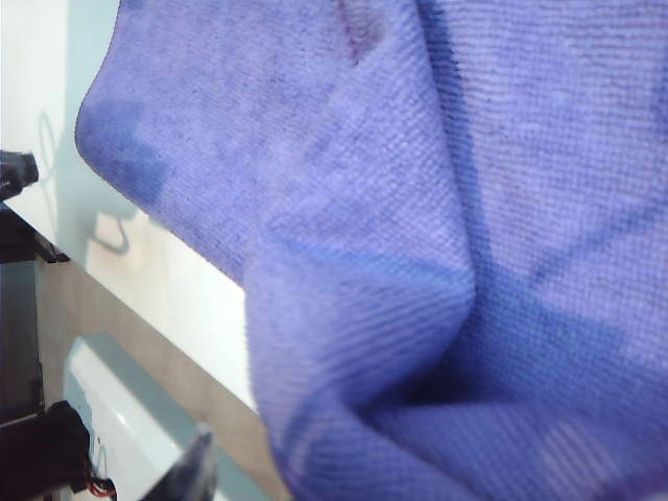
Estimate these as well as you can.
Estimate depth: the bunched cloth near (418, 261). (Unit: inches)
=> In camera coordinates, the bunched cloth near (418, 261) has a depth of 4.6 in.
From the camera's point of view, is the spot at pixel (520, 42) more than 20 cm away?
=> no
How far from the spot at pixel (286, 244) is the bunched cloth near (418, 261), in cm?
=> The estimated distance from the spot at pixel (286, 244) to the bunched cloth near (418, 261) is 3.4 cm.
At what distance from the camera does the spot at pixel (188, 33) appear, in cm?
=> In this image, the depth of the spot at pixel (188, 33) is roughly 20.3 cm.
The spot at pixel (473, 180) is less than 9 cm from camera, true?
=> no
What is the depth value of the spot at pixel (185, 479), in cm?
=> In this image, the depth of the spot at pixel (185, 479) is roughly 8.0 cm.
